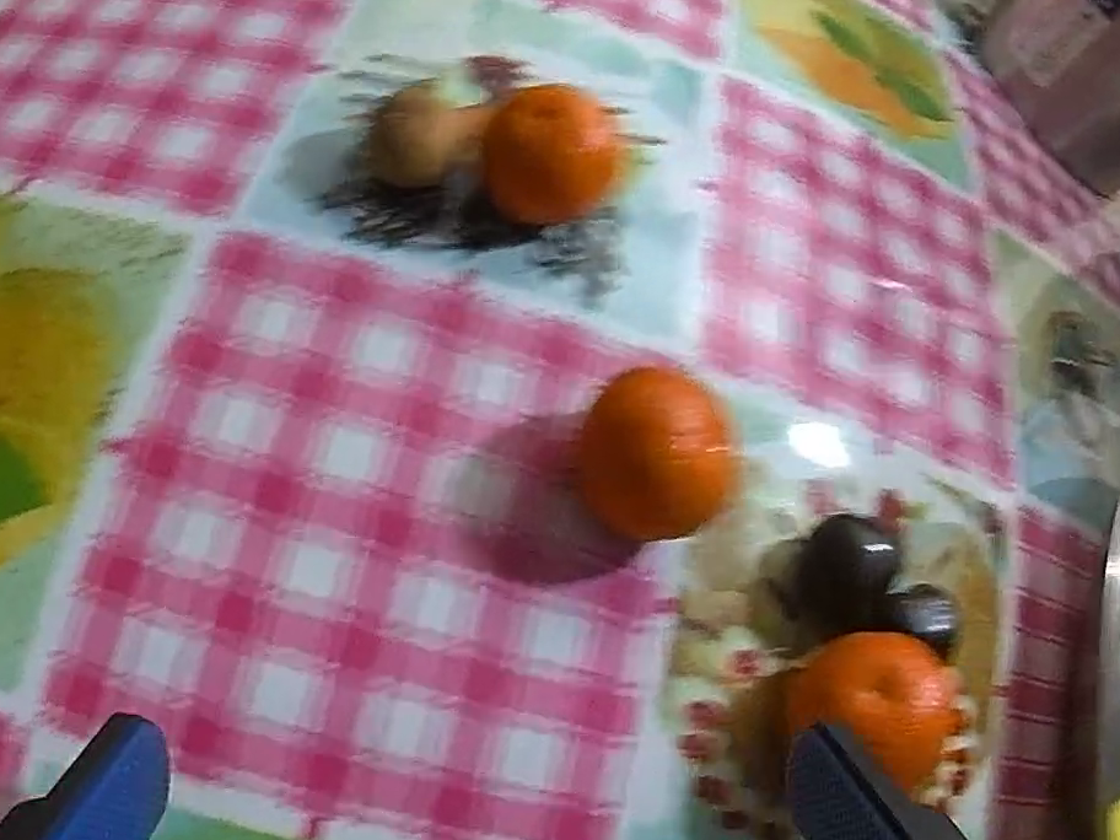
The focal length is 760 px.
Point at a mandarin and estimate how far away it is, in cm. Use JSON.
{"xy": [655, 446], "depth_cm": 14.2}
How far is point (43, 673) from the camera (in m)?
0.134
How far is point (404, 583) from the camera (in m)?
0.155
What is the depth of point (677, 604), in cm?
16.6
